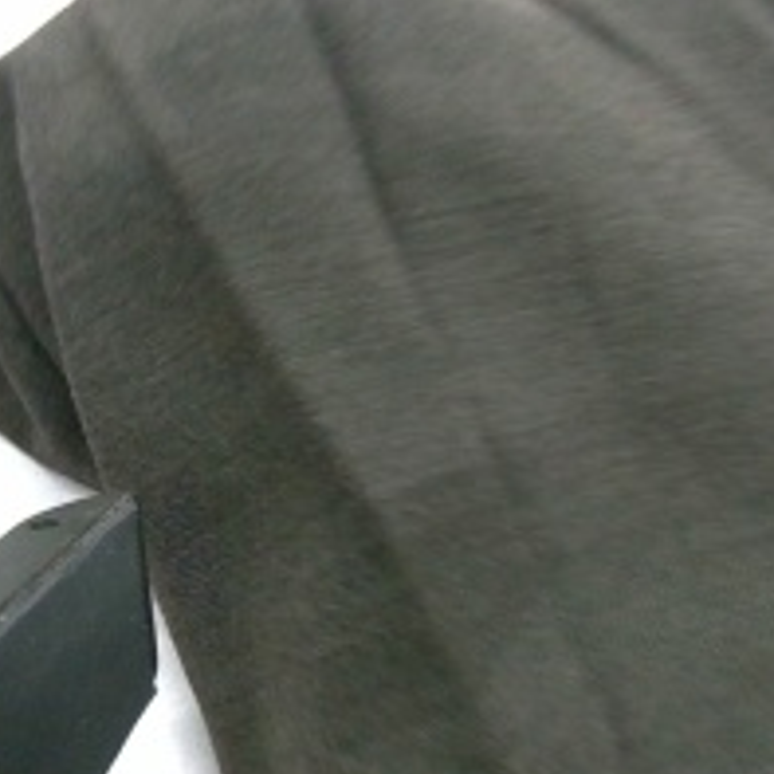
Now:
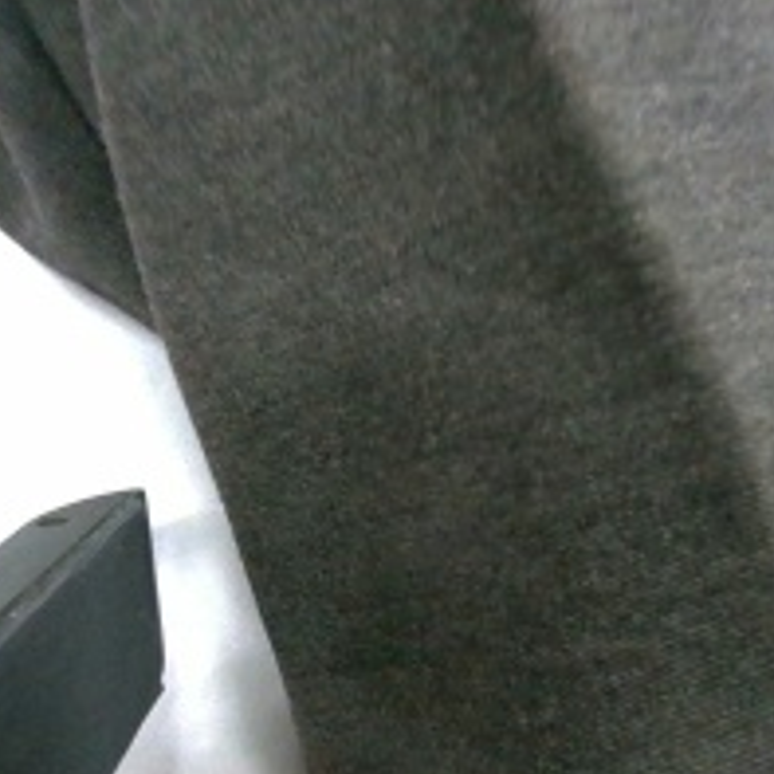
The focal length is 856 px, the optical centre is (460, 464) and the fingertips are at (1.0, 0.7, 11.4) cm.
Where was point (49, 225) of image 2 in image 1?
[49, 444]
